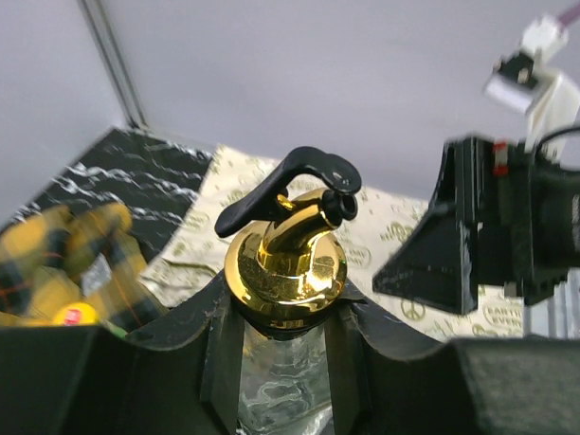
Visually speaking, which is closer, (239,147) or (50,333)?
(50,333)

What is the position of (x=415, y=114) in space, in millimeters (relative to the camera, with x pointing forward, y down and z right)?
(533, -149, 182)

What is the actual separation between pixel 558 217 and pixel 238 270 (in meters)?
0.19

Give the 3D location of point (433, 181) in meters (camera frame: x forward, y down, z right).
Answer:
(0.608, -0.060, 0.238)

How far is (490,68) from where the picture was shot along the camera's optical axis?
1.479ft

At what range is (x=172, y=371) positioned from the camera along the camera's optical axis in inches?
2.06

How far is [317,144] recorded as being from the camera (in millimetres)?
641

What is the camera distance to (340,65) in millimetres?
523

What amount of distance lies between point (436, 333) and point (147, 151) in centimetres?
56.2

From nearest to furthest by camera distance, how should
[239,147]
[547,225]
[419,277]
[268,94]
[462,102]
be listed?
[547,225], [419,277], [462,102], [268,94], [239,147]

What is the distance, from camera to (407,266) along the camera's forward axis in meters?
0.25

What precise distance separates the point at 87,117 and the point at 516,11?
0.67m

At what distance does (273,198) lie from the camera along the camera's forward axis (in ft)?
0.28

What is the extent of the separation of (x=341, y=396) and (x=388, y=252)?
0.40m

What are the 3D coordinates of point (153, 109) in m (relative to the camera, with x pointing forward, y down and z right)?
(0.730, -0.213, -0.270)

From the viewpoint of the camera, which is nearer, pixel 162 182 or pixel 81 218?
pixel 81 218

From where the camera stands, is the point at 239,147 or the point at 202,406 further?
the point at 239,147

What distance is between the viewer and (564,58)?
0.41 metres

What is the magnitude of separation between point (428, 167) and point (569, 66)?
0.724 ft

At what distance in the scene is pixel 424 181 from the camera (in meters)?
0.61

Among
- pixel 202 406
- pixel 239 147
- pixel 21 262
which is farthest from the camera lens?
pixel 239 147

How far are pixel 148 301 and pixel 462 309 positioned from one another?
37.2cm

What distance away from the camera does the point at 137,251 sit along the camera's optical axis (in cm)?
48.1
